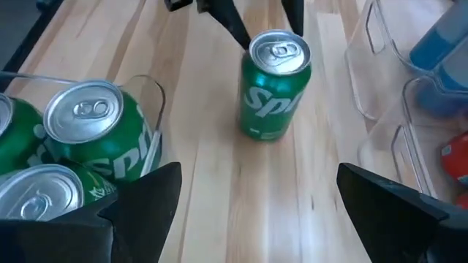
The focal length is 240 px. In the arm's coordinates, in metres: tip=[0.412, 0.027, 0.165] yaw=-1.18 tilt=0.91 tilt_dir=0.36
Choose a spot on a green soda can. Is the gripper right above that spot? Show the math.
Green soda can: pixel (25, 153)
Spot straight below the gripper: (241, 232)
Error right in the image ≈ -0.166 m
Error up in the image ≈ 0.037 m
Image right, in the arm's axes = (cos(yaw), sin(yaw)) = (cos(-1.18), sin(-1.18)) = (0.381, -0.925)
Image up, in the arm's axes = (-sin(yaw), cos(yaw)) = (0.925, 0.381)
Move = error right × image right + error up × image up = -0.166 × (0.381, -0.925) + 0.037 × (0.925, 0.381) = (-0.029, 0.168) m
Target = tip + move = (0.412, 0.027) + (-0.029, 0.168) = (0.383, 0.195) m
Distance to move = √((-0.029)² + 0.168²) = 0.170 m
Lined up (within 0.02 m)? 0.170 ≥ 0.02, so no
